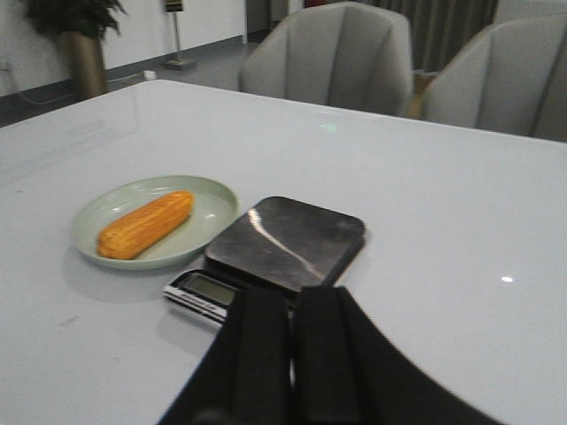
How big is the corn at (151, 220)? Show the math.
True size: about 13.3 cm
Opposite edges: (100, 255), (191, 194)
Size in the image = sqrt((191 - 100)^2 + (255 - 194)^2) = 110 px
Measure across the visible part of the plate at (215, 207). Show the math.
True size: about 19.2 cm
Opposite edges: (74, 241), (237, 204)
Size in the image = sqrt((237 - 74)^2 + (241 - 204)^2) = 167 px
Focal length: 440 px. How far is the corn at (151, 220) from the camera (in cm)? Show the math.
Depth = focal length * true size / size in the image = 440 * 13.3 / 110 = 53.2 cm
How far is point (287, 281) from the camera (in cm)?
40.7
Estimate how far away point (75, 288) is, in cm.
46.4
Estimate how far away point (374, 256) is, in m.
0.496
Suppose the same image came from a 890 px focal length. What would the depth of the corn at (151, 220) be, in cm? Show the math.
Depth = focal length * true size / size in the image = 890 * 13.3 / 110 = 107.6 cm
